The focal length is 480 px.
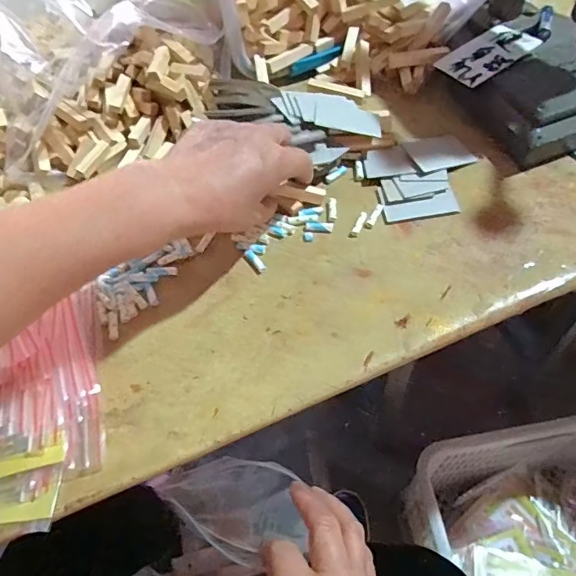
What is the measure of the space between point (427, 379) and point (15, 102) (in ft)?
3.073

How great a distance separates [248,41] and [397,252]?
0.879 ft

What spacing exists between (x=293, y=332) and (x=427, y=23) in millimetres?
368

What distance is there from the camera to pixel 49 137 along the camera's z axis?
45.0cm

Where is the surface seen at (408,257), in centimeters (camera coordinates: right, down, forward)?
(9.7, -2.4, 38.7)

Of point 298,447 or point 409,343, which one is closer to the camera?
point 409,343

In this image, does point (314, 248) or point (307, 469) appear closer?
point (314, 248)

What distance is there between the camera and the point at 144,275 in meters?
0.389

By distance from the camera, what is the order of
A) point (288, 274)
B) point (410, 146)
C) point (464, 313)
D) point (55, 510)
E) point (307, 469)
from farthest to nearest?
1. point (307, 469)
2. point (410, 146)
3. point (288, 274)
4. point (464, 313)
5. point (55, 510)

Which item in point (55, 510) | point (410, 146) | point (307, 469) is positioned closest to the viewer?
point (55, 510)

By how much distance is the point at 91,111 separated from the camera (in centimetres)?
47.3

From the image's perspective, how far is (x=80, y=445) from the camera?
0.314 metres

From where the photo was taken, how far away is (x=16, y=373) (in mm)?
323

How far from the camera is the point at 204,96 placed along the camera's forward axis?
47.4 centimetres

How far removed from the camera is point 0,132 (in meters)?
0.460

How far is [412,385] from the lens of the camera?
3.633 ft

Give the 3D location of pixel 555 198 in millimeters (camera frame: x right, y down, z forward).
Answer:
(225, -75, 406)

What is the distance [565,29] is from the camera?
48.1cm

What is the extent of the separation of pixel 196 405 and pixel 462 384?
0.870 m

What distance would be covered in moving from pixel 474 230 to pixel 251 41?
0.943ft

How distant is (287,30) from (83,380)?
1.304ft

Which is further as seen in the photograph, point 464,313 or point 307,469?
point 307,469

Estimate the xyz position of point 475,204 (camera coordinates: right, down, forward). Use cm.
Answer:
(15.9, -7.1, 41.1)
